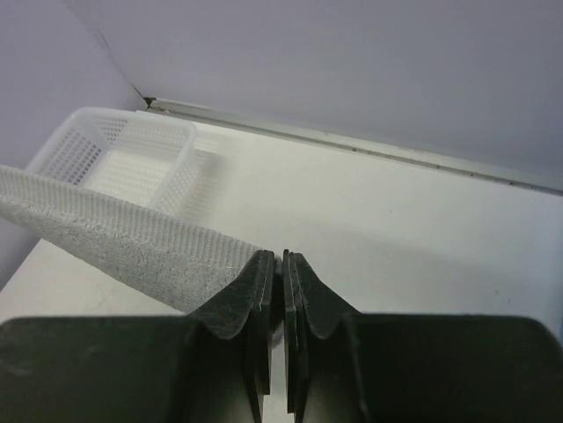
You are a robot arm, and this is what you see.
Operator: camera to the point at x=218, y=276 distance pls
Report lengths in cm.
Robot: 16 cm, roughly.
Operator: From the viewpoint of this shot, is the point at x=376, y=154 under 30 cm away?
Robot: no
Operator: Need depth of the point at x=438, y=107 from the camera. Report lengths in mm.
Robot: About 504 mm.
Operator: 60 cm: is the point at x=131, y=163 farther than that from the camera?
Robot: yes
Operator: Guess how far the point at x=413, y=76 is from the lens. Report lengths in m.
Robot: 0.48 m.
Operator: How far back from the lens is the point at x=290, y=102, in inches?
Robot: Somewhere near 25 in.
